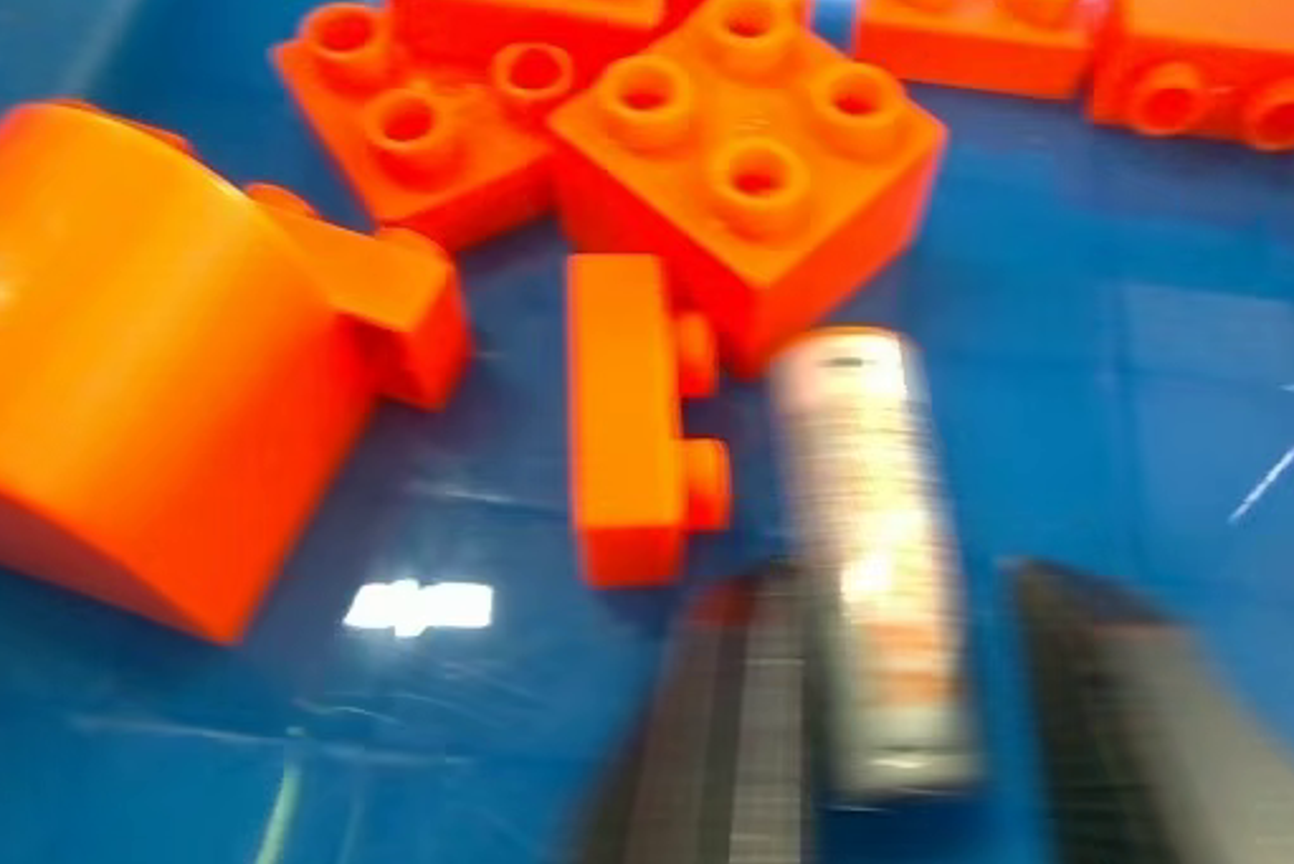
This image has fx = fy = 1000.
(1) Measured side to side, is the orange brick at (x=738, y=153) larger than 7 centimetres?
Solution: No
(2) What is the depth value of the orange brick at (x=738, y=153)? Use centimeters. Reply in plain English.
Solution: It's 11.0 centimetres away.
